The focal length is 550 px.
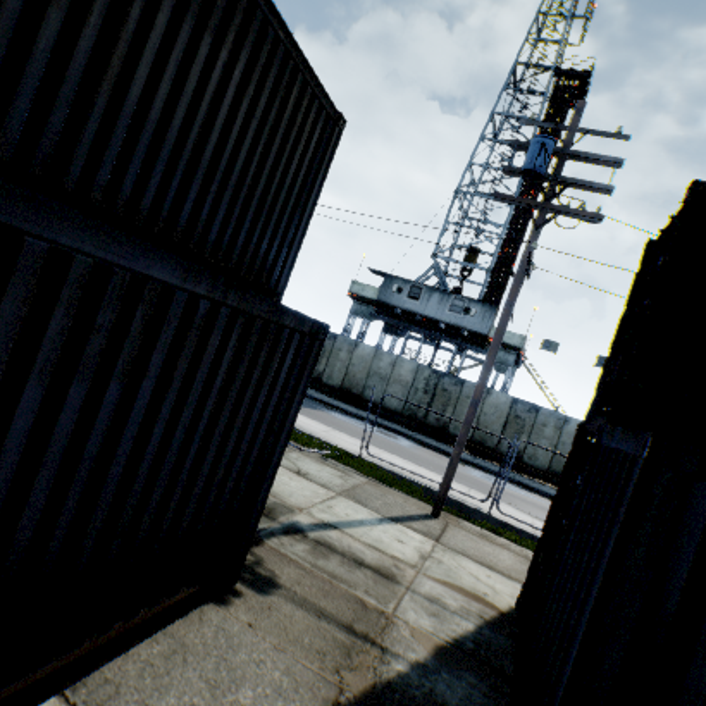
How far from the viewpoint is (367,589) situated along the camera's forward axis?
7.42 meters

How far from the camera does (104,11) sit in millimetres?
3771

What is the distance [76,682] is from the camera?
12.6 ft

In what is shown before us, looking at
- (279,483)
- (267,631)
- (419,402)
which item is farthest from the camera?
(419,402)

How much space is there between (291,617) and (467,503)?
1053 cm

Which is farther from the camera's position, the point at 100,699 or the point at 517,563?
the point at 517,563

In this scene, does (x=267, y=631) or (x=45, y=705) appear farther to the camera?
(x=267, y=631)

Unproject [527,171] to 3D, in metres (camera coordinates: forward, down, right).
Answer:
(12.42, -4.08, 3.82)

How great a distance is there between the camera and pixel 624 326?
861cm

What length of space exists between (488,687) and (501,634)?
5.43 feet

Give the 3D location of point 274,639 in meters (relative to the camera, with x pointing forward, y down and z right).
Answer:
(5.40, 2.70, -0.77)

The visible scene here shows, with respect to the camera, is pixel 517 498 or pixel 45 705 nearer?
pixel 45 705

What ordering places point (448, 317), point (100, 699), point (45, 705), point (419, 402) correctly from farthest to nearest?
1. point (448, 317)
2. point (419, 402)
3. point (100, 699)
4. point (45, 705)

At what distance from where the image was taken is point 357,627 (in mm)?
6318

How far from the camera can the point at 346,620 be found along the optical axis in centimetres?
637

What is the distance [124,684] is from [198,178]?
4.44 meters

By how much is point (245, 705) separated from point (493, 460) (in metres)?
25.4

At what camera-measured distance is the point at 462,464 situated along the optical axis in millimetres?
25319

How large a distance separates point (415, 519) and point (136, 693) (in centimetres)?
847

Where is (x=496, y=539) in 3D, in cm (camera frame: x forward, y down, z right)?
(1292, 405, 311)

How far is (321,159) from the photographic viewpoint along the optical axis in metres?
7.79

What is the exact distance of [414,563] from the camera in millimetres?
9135

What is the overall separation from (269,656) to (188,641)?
76cm
